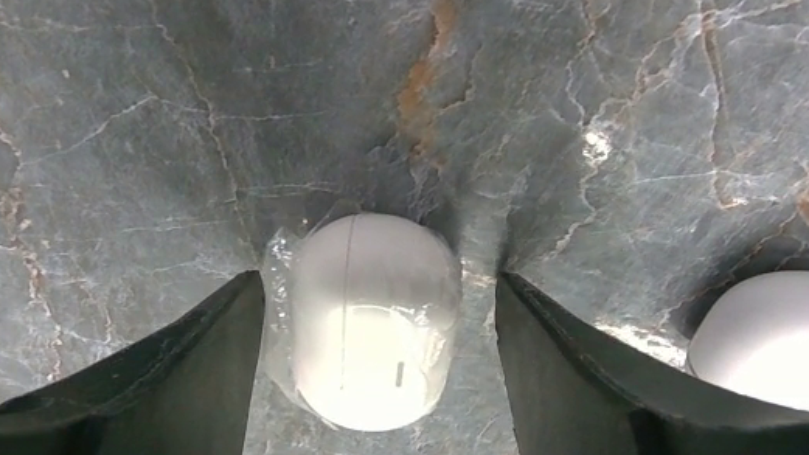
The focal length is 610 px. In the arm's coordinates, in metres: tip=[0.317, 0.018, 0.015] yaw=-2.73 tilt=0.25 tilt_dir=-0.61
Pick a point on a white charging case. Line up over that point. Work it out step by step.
White charging case: at (368, 339)
Spot straight below the gripper: (379, 284)
Error right in the picture ≈ 0.001 m
Error up in the picture ≈ 0.004 m
Picture right, in the arm's axes = (cos(yaw), sin(yaw)) = (cos(-2.73), sin(-2.73)) = (-0.916, -0.400)
Picture up, in the arm's axes = (-sin(yaw), cos(yaw)) = (0.400, -0.916)
Move = error right × picture right + error up × picture up = 0.001 × (-0.916, -0.400) + 0.004 × (0.400, -0.916) = (0.001, -0.004) m
Goal = tip + move = (0.317, 0.018) + (0.001, -0.004) = (0.318, 0.014) m
Distance to move = √(0.001² + (-0.004)²) = 0.004 m
Lined up already (within 0.02 m)? 0.004 < 0.02, so yes
